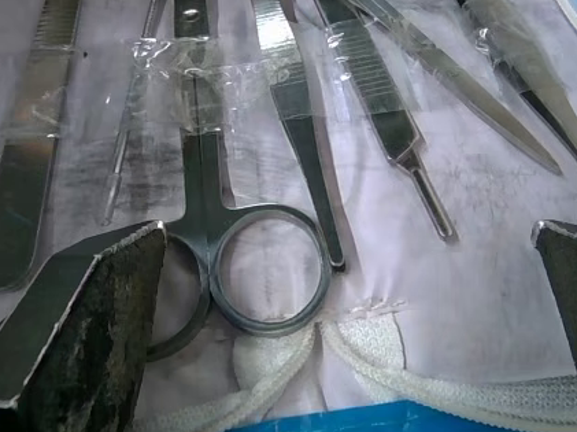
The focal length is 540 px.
Where along the depth axis is point (117, 414), counting from the camera?
Answer: About 3.0 inches.
Where along the depth axis is point (281, 185), counting from the camera?
Answer: About 4.4 inches.
Where along the depth axis is point (8, 205), counting from the camera?
Answer: About 4.3 inches.
Where along the depth axis is point (93, 351), counting from the camera?
Answer: About 2.7 inches.
Where along the depth axis is point (358, 265), counting from the camera?
Answer: About 4.0 inches.
Where along the depth axis is point (145, 350), counting from the camera?
Answer: About 3.5 inches.
Estimate depth: point (392, 283).
Answer: About 3.9 inches.
how far apart point (392, 283) and point (145, 350)
Answer: About 1.8 inches.
